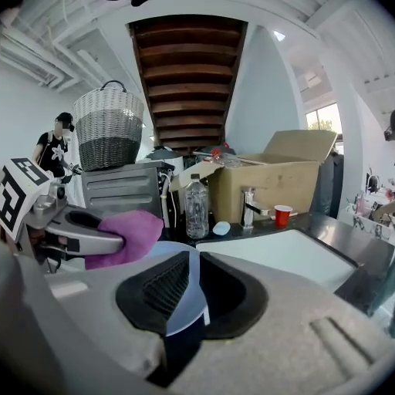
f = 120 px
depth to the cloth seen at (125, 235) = 0.15 m.
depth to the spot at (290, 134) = 0.69 m.
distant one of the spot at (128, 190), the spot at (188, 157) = The spot at (188, 157).
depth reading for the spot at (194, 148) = 2.26 m.
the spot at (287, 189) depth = 0.46 m.
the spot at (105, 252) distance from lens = 0.12 m.
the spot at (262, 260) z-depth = 0.29 m.
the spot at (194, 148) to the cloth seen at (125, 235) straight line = 2.36 m.
